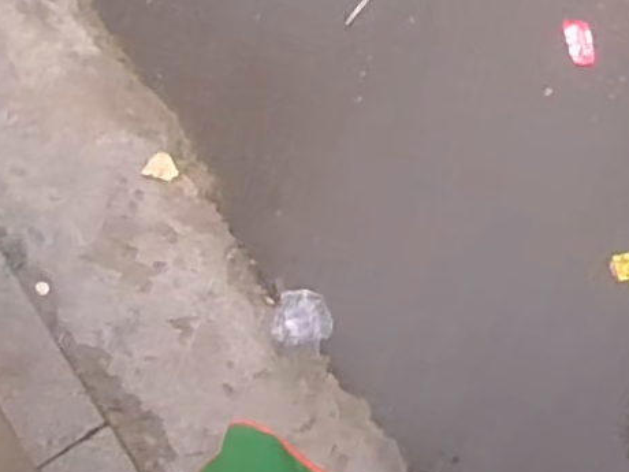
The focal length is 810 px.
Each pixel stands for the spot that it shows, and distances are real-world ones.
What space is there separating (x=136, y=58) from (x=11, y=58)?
0.848ft

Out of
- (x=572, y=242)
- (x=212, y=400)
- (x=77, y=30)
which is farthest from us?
(x=77, y=30)

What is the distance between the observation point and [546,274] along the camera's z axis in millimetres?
1641

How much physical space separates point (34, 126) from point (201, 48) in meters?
0.424

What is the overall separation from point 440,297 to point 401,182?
0.280 m

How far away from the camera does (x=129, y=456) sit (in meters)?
1.414

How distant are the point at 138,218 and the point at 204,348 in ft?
0.986

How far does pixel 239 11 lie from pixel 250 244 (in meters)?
0.596

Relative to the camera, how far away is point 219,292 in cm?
160.5

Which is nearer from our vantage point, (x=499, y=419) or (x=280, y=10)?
(x=499, y=419)

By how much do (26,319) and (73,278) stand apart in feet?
0.358

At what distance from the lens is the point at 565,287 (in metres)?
1.632

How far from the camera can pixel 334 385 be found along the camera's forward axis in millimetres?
1582

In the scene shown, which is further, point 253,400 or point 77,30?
point 77,30

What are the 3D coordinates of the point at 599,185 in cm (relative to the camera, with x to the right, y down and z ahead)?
(62.0, -11.1, 173.5)

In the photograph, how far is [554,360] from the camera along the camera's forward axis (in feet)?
5.131

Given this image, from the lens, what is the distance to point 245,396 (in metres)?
1.511

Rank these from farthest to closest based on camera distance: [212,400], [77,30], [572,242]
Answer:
[77,30], [572,242], [212,400]

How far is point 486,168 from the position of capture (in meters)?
1.746

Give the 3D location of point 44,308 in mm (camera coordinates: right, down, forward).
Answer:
(-493, 133, 1505)

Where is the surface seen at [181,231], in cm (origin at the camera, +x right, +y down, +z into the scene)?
(-26.9, -0.8, 165.3)

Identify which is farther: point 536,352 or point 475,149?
point 475,149

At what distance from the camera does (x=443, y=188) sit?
5.707ft
